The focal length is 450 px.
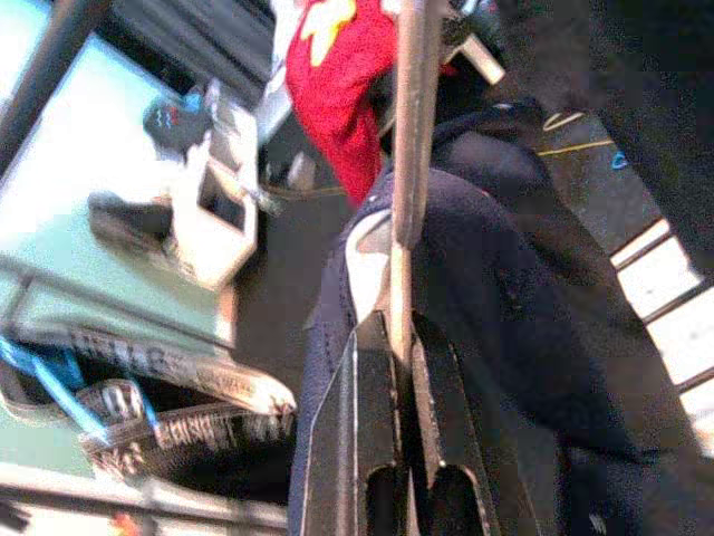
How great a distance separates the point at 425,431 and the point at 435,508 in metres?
0.010

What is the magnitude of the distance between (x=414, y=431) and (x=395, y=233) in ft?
0.128

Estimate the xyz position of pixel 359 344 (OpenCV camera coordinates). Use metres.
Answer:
(0.001, 0.015, 0.082)

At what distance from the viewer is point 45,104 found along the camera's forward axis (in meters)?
0.238

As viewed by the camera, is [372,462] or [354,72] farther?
[354,72]

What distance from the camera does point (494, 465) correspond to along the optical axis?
6.4cm

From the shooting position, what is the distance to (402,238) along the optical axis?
0.306 ft

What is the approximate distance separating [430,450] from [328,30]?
1.478 meters

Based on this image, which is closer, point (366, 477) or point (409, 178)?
point (366, 477)

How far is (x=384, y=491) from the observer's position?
62 mm

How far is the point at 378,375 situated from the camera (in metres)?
0.076

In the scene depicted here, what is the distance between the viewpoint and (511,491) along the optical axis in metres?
0.062

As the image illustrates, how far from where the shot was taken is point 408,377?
82 millimetres

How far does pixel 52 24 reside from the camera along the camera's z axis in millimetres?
210

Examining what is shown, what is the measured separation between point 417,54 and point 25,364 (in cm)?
38.4

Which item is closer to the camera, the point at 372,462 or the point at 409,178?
the point at 372,462

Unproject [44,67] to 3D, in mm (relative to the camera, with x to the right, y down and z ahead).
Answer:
(-151, -95, 219)
